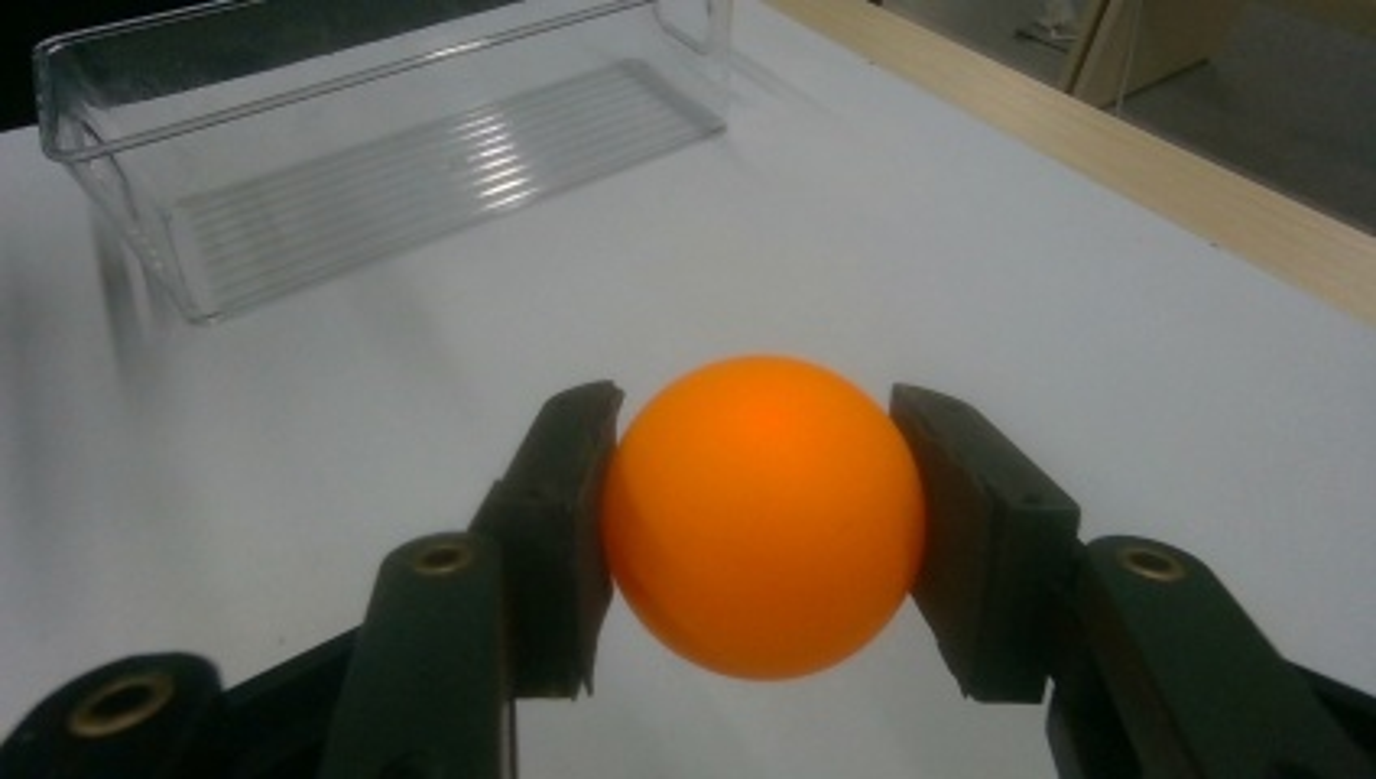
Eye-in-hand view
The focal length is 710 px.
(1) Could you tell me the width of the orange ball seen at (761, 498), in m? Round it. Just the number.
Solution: 0.04
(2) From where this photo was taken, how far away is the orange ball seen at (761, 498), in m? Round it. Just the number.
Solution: 0.07
